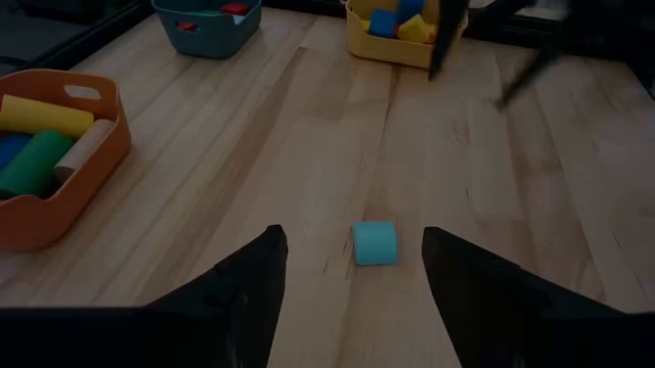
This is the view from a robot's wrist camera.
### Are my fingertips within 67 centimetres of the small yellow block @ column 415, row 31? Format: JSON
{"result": true}

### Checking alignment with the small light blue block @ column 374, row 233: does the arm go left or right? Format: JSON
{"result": "right"}

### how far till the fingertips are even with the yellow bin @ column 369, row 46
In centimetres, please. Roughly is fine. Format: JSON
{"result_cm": 37}

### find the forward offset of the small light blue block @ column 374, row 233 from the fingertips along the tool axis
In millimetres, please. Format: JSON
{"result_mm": 122}

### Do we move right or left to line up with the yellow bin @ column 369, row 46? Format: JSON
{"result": "right"}

